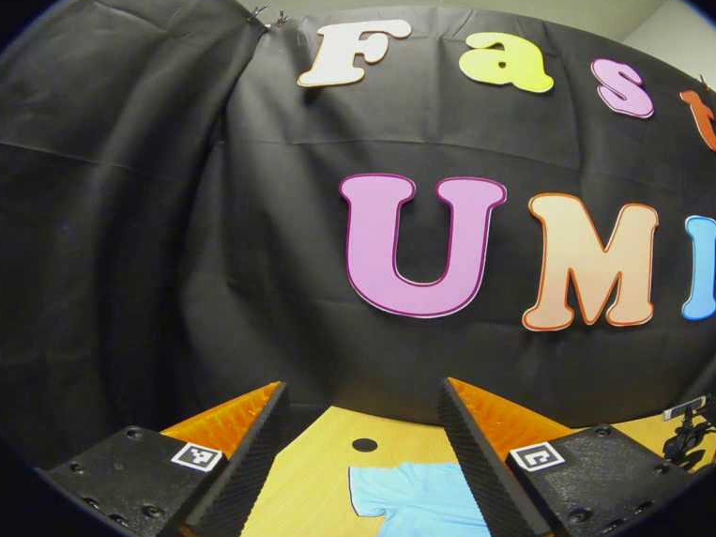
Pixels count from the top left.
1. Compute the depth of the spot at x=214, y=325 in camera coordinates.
26.2 inches from the camera.
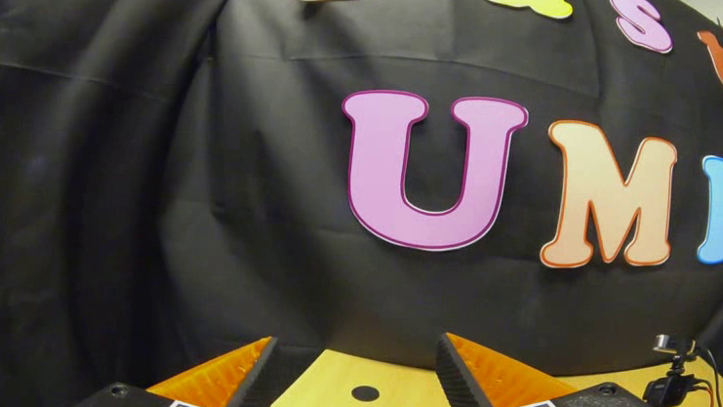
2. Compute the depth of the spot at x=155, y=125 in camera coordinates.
20.9 inches from the camera.
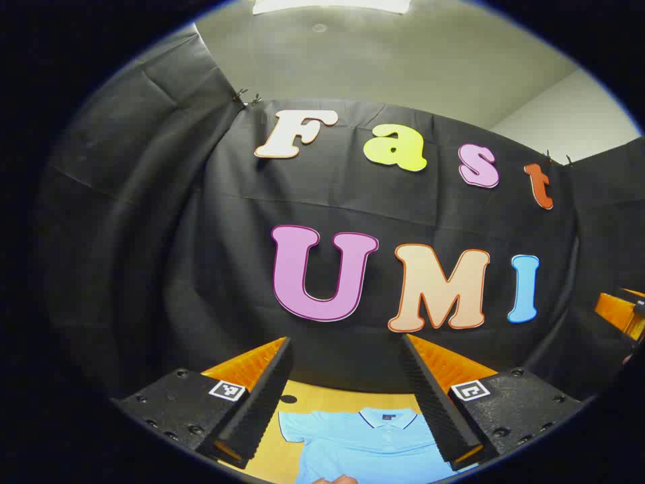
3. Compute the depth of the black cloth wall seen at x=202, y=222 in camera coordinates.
27.3 inches from the camera.
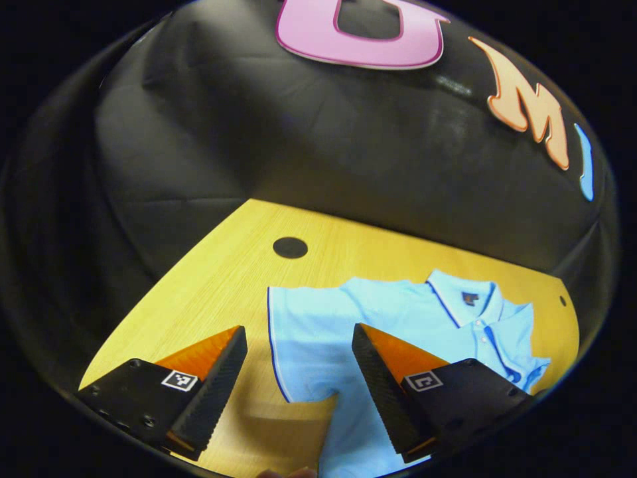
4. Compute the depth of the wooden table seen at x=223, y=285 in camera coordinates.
9.0 inches from the camera.
